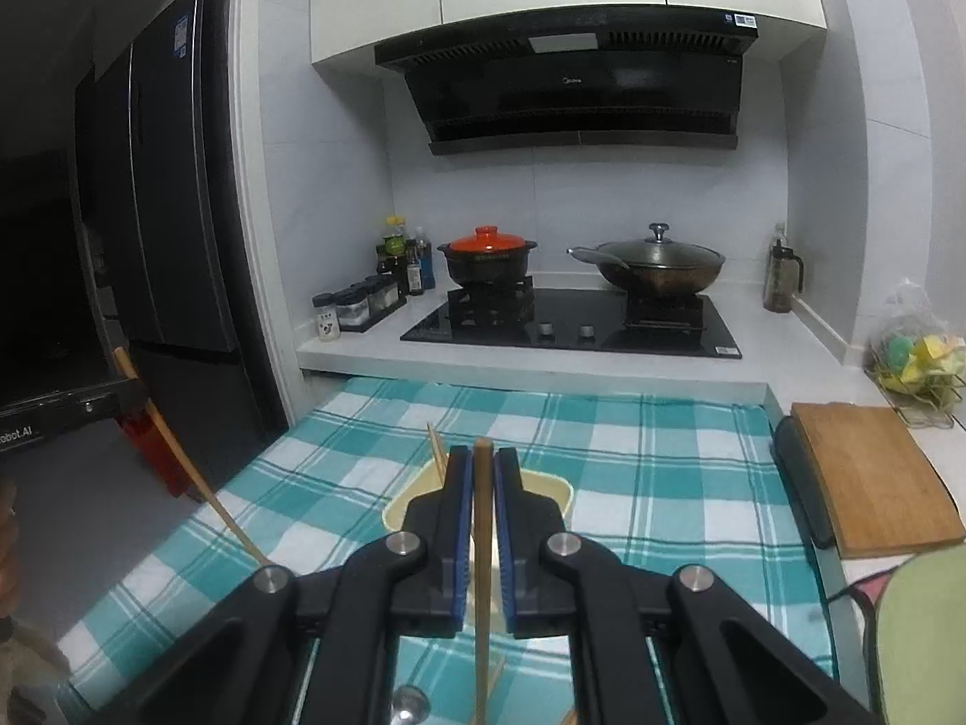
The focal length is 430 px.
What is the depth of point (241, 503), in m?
0.556
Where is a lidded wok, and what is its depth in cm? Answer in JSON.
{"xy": [655, 266], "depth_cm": 81.4}
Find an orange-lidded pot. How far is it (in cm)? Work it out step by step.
Pixel: (487, 259)
Edge pixels: (445, 257), (528, 255)
Size in the image = sqrt((528 - 445)**2 + (257 - 255)**2) = 83 px
True size ~ 20.6 cm
Depth = focal length * true size / size in the image = 430 * 20.6 / 83 = 106.7 cm
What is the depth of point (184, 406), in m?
1.217
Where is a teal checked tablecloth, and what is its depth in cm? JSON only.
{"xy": [662, 476], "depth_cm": 55.5}
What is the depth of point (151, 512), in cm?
146.2
